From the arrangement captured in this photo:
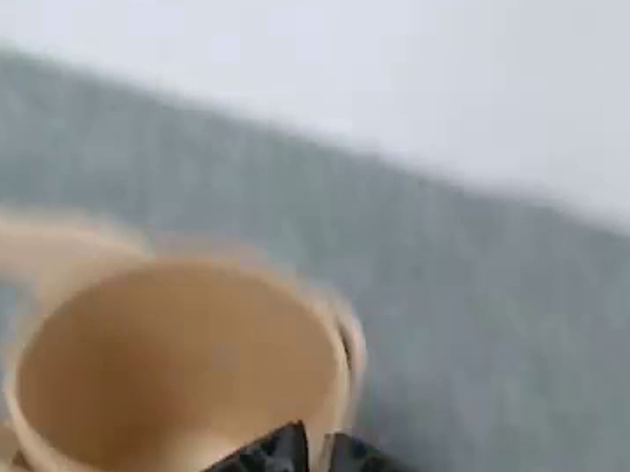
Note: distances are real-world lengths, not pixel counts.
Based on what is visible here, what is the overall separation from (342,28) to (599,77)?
0.529ft

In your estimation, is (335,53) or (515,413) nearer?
(515,413)

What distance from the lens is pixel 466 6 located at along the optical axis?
0.477m

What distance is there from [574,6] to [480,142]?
0.348 ft

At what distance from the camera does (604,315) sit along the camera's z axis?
0.418m

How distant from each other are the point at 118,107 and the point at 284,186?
11.2 cm

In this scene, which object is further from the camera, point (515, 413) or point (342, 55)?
point (342, 55)

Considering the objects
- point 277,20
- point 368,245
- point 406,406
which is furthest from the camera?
point 277,20

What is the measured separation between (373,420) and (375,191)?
15.1 cm

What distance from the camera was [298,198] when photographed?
17.61 inches

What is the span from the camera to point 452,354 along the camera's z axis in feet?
1.268

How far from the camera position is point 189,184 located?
17.45 inches

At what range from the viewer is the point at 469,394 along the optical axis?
14.62 inches

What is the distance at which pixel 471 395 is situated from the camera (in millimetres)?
371

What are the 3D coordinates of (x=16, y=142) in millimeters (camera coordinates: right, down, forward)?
(-163, -51, 448)

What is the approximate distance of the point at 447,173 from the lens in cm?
48.1

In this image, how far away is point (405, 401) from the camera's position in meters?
0.363

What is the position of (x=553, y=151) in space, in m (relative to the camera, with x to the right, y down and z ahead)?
(0.158, -0.056, 0.526)

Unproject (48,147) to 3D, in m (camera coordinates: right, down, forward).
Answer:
(-0.147, -0.048, 0.448)

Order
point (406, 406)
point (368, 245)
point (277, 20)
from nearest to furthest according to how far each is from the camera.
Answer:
point (406, 406), point (368, 245), point (277, 20)

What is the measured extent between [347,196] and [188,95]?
123mm

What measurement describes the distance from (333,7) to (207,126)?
0.351 ft

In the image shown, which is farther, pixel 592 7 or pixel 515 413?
pixel 592 7
